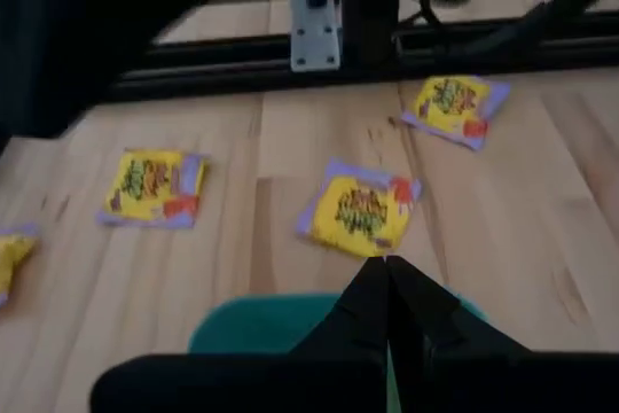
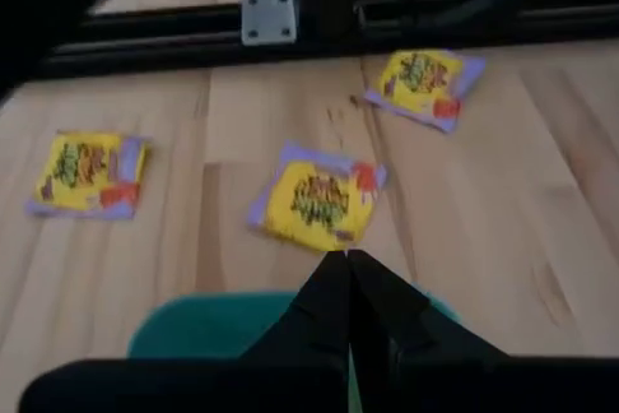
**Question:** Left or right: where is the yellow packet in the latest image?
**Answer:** left

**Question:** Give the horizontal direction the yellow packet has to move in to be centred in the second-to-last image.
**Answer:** right

